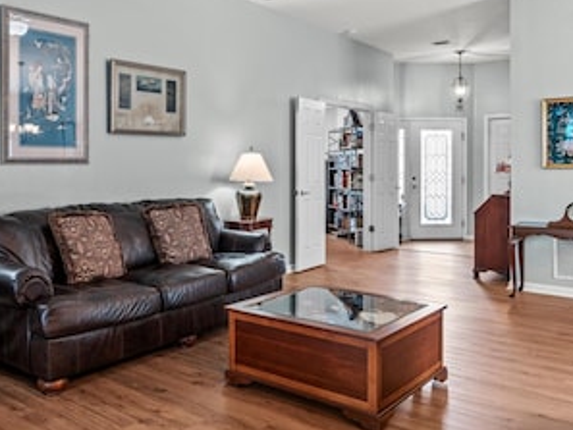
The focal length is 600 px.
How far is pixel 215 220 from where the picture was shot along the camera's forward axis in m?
5.23

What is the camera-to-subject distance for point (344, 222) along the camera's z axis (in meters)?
10.3

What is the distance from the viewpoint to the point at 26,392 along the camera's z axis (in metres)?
3.10

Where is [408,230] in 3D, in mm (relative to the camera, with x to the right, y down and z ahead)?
(1977, 242, 10644)

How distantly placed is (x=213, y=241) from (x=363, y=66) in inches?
179

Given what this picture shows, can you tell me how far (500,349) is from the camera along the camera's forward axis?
14.3ft

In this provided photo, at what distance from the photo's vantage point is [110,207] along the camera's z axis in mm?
4413

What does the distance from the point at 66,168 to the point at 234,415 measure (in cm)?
238

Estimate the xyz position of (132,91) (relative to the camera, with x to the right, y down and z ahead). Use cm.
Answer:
(-132, -106, 490)

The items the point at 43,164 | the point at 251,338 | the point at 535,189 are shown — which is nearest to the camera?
the point at 251,338

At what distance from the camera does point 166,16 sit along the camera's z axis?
5254mm

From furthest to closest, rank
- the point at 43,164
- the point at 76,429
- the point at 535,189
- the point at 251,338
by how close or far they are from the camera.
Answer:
the point at 535,189, the point at 43,164, the point at 251,338, the point at 76,429

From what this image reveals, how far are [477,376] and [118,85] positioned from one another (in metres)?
3.34

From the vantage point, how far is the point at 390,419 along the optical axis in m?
3.08

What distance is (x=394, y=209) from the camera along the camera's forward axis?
9520 millimetres

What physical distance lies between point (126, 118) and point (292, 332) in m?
2.60

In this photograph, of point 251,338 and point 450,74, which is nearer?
point 251,338

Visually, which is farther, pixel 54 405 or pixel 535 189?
pixel 535 189

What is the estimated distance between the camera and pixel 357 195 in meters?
9.69

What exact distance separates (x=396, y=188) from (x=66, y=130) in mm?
6206

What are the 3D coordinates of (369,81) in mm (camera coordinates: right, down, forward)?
(1139, -1924, 8799)

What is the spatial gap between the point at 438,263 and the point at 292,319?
529 cm
